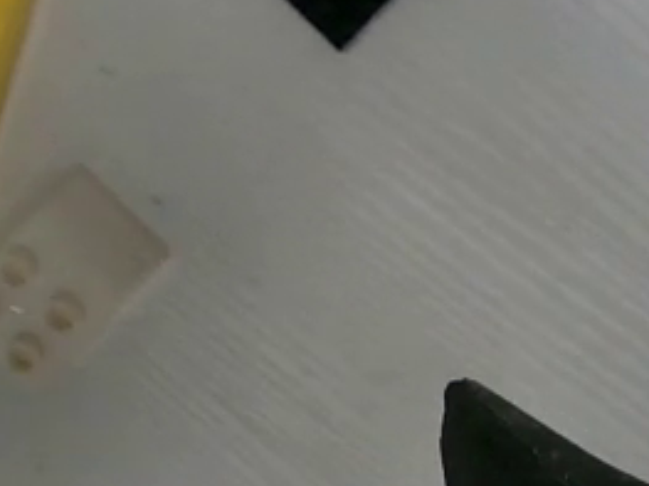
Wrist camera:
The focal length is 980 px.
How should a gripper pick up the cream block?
Line the jaws up with two opposite straight sides of the block and close them gently.
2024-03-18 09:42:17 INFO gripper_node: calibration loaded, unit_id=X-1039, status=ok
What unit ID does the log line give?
The unit ID is X-1039.
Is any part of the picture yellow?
Yes, there is some yellow in the top left corner.
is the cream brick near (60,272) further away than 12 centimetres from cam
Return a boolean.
True
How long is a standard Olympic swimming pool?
A standard Olympic swimming pool is 50 metres long.
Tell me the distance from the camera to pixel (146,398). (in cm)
26.4
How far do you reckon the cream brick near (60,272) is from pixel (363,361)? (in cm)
8.1
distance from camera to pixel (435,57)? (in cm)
23.7
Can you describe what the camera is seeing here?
The view looks down on a pale grey surface with faint diagonal streaks. A cream block with round marks on it sits at the left, and there is a bit of yellow in the top left corner. Dark pointed shapes come in from the top edge and the bottom right.
